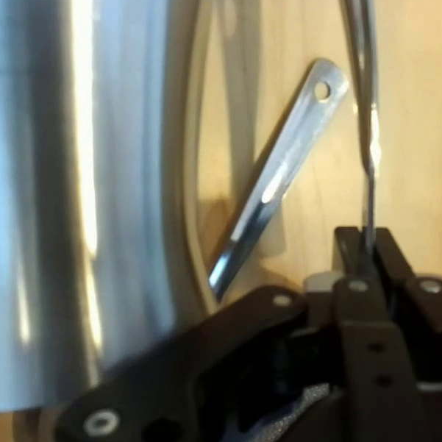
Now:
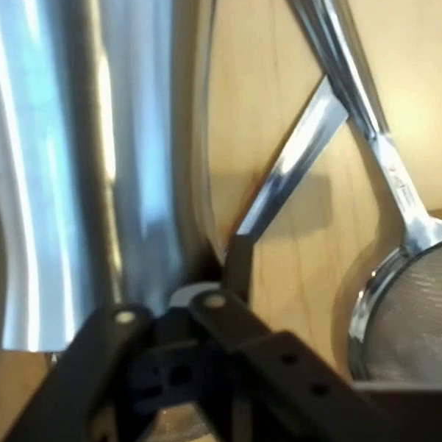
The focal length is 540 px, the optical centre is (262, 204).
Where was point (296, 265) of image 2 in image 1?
hidden
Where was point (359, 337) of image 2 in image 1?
hidden
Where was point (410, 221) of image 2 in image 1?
hidden
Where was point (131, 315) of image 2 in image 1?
on the gripper
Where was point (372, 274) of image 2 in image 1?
hidden
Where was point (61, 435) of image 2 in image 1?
on the gripper
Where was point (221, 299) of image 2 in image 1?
on the gripper
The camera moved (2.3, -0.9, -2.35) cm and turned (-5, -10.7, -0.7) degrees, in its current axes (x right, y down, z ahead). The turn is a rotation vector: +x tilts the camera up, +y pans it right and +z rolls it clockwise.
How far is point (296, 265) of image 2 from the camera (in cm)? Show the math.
Same point in image 1: hidden, so can't triangulate
Depth: about 22.4 cm
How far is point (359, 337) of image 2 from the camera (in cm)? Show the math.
Same point in image 1: hidden, so can't triangulate
Depth: about 23.4 cm
